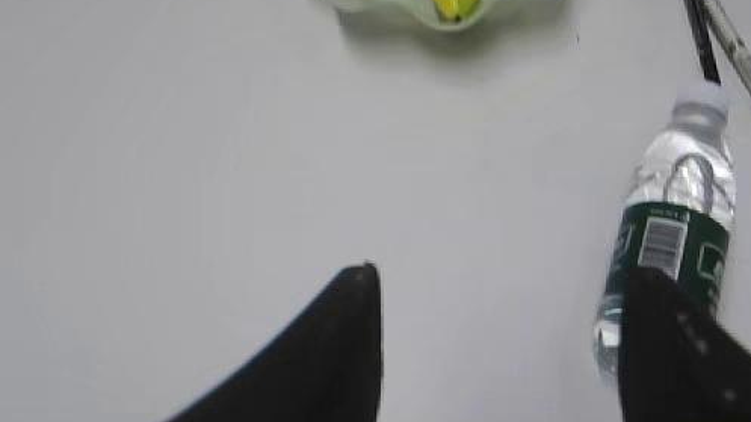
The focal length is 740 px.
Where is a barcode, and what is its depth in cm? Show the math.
Pixel: (662, 241)
Edges: (643, 243), (680, 251)
Apparent span = √((680 - 643)² + (251 - 243)²) = 38 px
Actual span ≈ 1.9 cm
Distance from the camera = focal length · actual span / apparent span = 740 · 1.9 / 38 = 37.0 cm
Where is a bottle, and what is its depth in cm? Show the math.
Pixel: (680, 207)
Edges: (622, 220), (728, 247)
Apparent span = √((728 - 622)² + (247 - 220)²) = 109 px
Actual span ≈ 5.6 cm
Distance from the camera = focal length · actual span / apparent span = 740 · 5.6 / 109 = 38.0 cm
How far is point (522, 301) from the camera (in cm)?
42.4
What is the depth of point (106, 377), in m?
0.402
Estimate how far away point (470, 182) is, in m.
0.464
